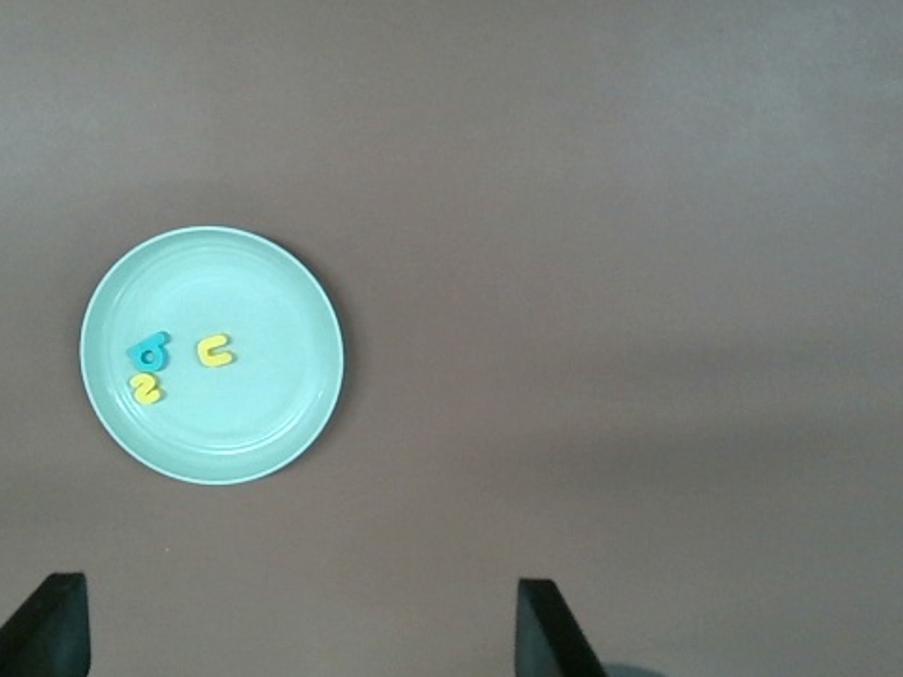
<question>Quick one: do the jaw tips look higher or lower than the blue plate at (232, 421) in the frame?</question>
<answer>lower</answer>
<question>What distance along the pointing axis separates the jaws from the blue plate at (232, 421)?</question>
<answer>16.2in</answer>
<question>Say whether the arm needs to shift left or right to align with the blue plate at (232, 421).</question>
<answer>left</answer>
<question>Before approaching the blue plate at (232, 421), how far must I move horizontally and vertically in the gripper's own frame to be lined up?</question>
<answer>left by 3.3in; down by 2.4in</answer>
